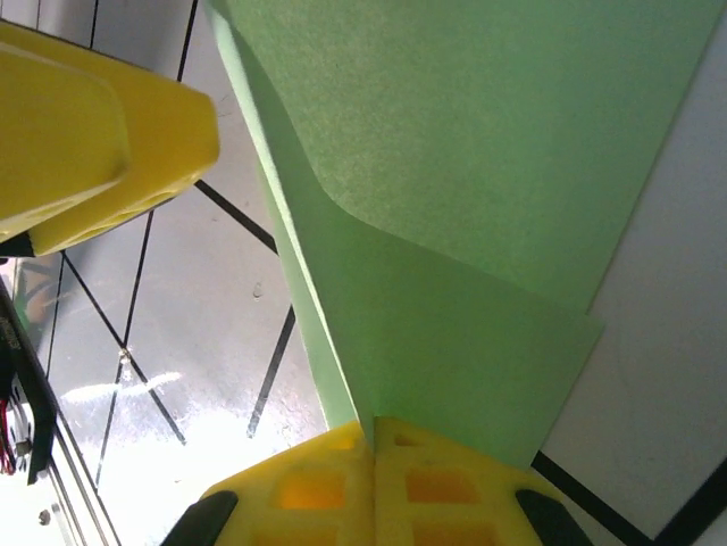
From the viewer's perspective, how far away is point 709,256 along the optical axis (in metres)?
0.07

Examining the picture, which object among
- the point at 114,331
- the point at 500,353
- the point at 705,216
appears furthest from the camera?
the point at 114,331

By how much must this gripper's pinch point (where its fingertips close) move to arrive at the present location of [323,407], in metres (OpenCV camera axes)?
(-0.014, 0.003, 0.037)

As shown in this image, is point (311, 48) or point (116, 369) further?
point (116, 369)

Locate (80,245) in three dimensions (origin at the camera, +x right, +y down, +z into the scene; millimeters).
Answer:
(-163, -19, 256)

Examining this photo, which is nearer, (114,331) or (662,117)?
(662,117)

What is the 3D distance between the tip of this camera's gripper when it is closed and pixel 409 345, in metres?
0.03

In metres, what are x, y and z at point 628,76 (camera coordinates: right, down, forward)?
(0.046, -0.035, 0.077)

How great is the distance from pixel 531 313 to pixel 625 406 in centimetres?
2.3

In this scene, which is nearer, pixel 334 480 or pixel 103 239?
pixel 334 480

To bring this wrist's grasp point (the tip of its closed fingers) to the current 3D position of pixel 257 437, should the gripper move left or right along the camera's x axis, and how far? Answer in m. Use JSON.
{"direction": "left", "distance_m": 0.038}

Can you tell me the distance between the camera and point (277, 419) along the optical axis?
144mm

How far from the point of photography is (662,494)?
0.249ft

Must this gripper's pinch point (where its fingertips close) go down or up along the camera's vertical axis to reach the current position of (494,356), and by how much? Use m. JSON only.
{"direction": "up", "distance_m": 0.018}

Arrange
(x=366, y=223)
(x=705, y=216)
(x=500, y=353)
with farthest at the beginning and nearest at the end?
1. (x=366, y=223)
2. (x=500, y=353)
3. (x=705, y=216)

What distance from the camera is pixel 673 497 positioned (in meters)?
0.07

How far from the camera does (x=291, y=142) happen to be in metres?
0.13

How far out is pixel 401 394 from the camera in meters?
0.11

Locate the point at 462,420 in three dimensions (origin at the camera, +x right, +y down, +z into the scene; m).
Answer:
(0.022, 0.032, 0.100)

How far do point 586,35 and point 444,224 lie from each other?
1.73 inches

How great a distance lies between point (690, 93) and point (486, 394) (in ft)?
0.21

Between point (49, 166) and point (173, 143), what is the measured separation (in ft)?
0.14

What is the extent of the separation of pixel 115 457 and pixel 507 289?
0.24m

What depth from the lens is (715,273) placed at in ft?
0.23

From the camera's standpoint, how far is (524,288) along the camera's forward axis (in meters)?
0.09

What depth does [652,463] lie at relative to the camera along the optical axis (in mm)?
77

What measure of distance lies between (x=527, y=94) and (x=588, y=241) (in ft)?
0.10
